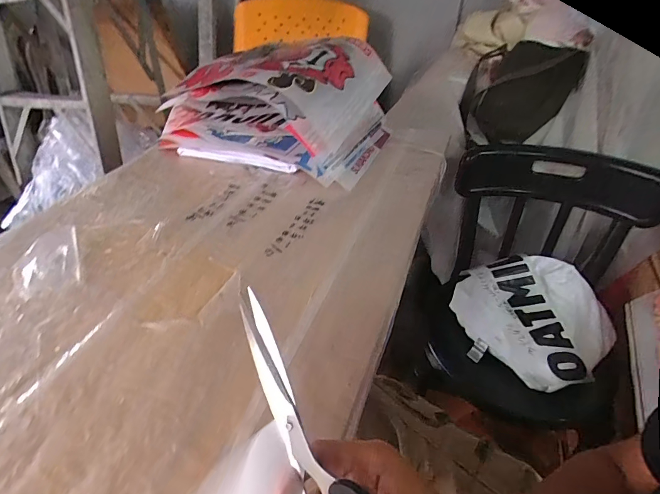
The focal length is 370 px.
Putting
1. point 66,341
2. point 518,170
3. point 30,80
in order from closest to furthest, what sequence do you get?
point 66,341 → point 518,170 → point 30,80

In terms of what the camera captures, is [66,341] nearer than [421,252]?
Yes

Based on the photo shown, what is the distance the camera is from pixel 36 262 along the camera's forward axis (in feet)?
1.562

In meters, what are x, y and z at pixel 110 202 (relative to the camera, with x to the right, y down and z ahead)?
(-0.341, -0.069, 0.581)

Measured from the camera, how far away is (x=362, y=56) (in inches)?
28.24

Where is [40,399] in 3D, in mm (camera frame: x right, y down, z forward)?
(-264, 139, 342)

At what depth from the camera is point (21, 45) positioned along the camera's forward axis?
5.146 ft

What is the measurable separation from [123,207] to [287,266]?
289 millimetres

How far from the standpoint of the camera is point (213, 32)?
126.8cm

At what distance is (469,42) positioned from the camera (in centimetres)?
119.7

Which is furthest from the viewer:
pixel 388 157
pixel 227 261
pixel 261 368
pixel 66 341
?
pixel 388 157

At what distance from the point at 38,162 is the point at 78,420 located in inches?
56.63

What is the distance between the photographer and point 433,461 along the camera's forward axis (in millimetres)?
388

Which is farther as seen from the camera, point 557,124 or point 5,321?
point 557,124

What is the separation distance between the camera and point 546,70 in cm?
88.3

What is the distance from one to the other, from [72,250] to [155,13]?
116.3cm

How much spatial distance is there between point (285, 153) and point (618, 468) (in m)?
0.554

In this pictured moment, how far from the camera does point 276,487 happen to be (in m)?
0.209

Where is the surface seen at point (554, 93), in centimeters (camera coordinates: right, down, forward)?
(54.6, -37.3, 91.1)

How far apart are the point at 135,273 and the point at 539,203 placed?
2.737ft

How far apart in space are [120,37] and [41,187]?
556 mm

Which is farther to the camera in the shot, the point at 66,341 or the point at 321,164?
the point at 321,164

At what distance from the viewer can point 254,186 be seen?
2.070 ft
